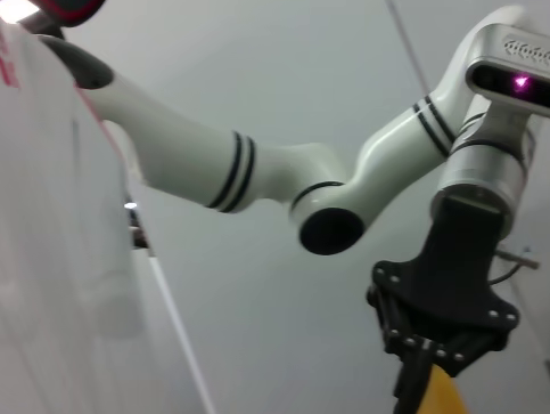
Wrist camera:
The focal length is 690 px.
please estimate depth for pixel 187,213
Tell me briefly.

Roughly 35.1 inches.

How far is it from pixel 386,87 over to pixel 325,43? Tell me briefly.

Just about 3.7 inches.

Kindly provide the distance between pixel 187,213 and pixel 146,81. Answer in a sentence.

The distance is about 7.0 inches.

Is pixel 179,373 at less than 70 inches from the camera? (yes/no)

yes

